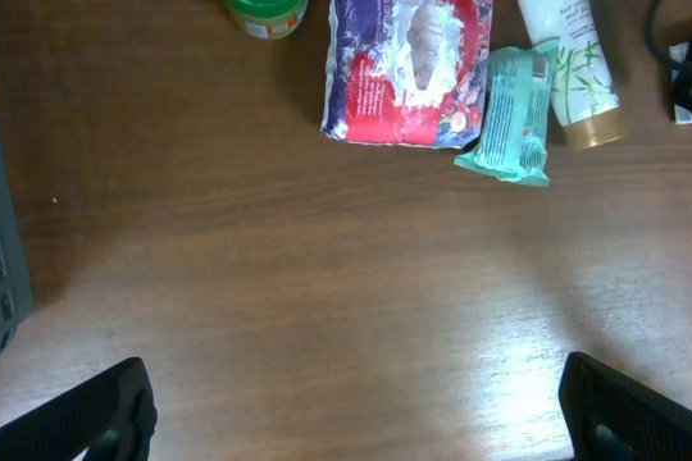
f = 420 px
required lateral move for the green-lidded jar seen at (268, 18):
left
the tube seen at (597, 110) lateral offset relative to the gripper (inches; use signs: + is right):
+8.0
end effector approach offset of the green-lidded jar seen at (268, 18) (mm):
257
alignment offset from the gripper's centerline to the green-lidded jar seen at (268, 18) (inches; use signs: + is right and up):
[-2.5, +3.1]
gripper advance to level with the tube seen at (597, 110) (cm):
29.3
